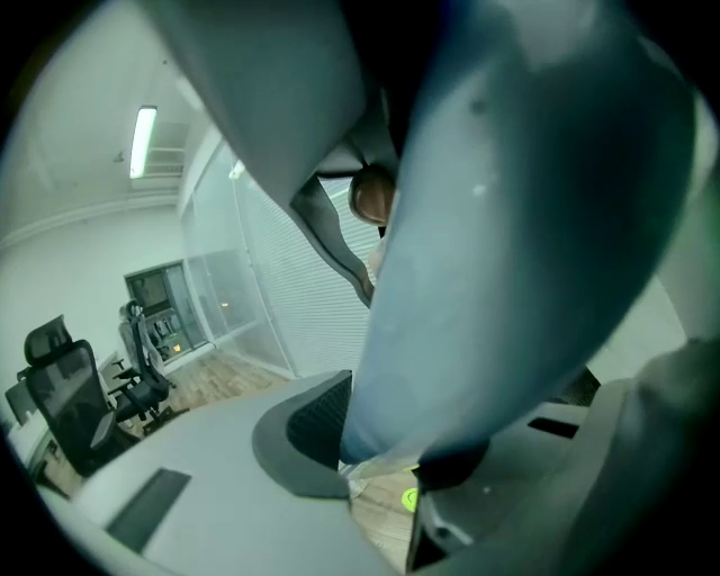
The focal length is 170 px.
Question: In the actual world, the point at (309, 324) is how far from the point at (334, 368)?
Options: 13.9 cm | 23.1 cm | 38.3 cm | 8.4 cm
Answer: 38.3 cm

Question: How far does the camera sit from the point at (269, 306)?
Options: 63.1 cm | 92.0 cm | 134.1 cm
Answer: 134.1 cm

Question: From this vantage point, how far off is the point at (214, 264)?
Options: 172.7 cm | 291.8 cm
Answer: 172.7 cm

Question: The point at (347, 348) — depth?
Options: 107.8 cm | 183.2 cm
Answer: 107.8 cm

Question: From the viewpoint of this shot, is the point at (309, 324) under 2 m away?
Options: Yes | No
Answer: Yes

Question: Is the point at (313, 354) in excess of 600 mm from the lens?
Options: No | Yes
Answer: Yes

